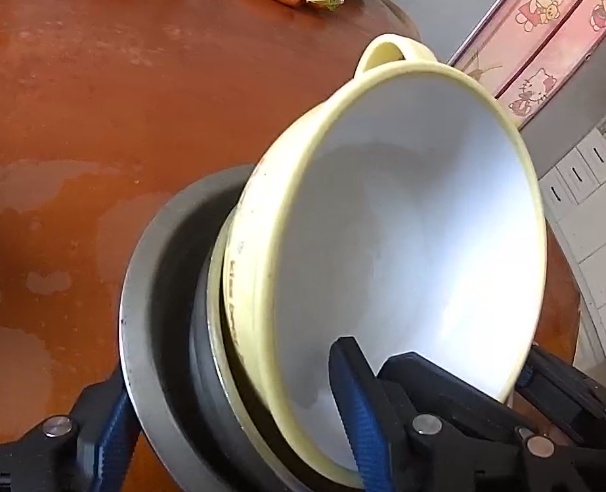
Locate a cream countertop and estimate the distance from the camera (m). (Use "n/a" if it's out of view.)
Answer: n/a
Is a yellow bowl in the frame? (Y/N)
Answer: Y
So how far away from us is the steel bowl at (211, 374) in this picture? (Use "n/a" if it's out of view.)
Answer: It's about 0.088 m away.
